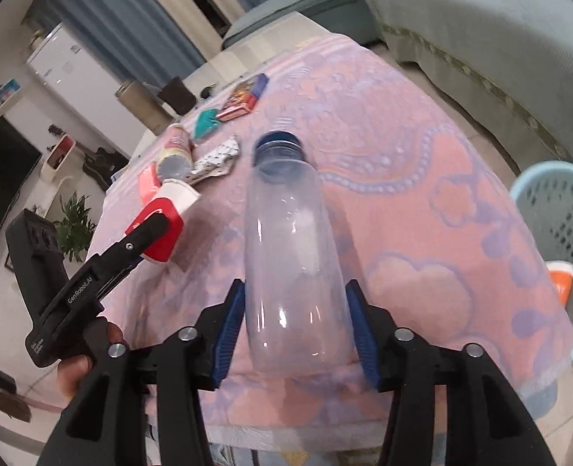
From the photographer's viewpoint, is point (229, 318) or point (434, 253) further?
point (434, 253)

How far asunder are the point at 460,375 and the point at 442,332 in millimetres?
49

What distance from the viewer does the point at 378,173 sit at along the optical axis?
16.2cm

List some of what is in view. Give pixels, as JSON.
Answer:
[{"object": "clear plastic bottle", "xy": [293, 243]}]

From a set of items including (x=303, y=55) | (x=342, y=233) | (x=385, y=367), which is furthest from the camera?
(x=303, y=55)

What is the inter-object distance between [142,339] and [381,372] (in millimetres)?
252

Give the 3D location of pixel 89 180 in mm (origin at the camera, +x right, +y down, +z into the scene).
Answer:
(-1760, -449, 1674)

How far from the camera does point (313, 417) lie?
109 millimetres

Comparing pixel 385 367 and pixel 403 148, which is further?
pixel 403 148

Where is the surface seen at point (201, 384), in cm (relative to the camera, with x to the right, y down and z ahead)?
(-2.7, 4.7, 6.4)

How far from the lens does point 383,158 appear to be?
16.5 cm

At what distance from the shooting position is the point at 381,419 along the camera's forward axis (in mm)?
92

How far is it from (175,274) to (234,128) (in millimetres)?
210

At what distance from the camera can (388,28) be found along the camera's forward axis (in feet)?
2.238

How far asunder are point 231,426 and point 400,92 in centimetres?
30.4

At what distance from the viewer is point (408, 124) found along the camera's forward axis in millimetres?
167

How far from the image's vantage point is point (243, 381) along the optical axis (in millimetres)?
141

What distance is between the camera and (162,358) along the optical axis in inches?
2.50
